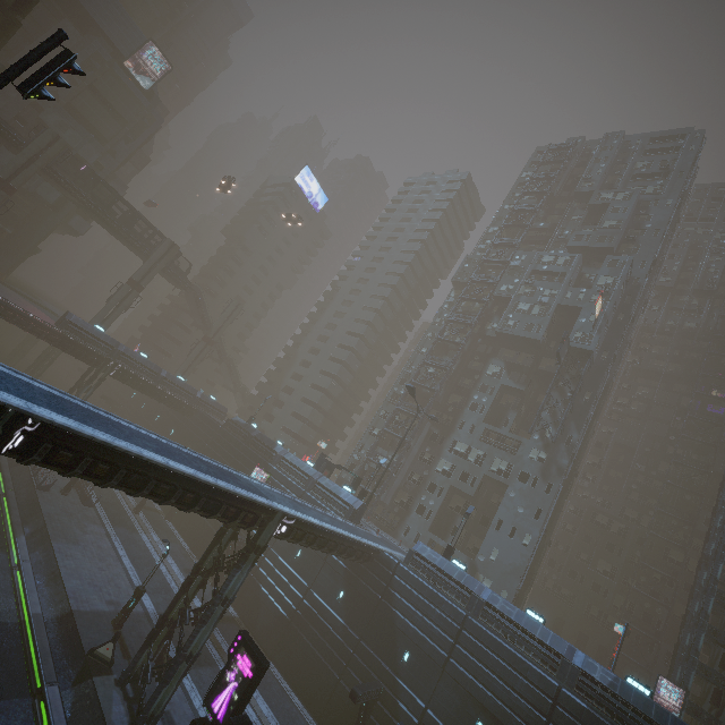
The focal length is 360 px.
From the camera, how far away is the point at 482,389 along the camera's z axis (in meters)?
49.6

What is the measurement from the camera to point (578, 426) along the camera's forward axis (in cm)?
4144

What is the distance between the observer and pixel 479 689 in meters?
22.7

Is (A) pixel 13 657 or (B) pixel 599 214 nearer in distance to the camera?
(A) pixel 13 657

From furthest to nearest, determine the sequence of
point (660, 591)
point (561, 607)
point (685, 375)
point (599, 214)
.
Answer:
point (685, 375)
point (599, 214)
point (561, 607)
point (660, 591)

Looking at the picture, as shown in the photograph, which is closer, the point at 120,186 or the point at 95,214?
the point at 95,214

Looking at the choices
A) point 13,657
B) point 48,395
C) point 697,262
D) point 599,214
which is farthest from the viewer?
point 697,262

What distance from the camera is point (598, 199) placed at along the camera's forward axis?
5606 cm

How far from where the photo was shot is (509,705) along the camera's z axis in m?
21.8

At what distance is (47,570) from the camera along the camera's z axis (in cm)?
2486

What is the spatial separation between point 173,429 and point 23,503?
22423mm

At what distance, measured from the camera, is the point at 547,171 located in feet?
220

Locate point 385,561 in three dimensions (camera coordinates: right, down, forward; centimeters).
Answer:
(188, 1613, 2941)

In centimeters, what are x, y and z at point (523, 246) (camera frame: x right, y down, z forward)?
(2719, -1956, 6106)

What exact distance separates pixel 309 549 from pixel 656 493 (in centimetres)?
5363

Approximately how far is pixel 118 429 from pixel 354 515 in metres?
24.3

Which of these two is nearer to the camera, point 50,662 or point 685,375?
point 50,662

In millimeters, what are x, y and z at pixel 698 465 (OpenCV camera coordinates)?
(49310, 15051, 53219)

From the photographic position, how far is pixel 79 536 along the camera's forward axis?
29672mm

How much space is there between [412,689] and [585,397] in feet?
113

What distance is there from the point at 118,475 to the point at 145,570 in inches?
927

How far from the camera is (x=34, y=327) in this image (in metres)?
37.5

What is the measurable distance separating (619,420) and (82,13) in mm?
106048
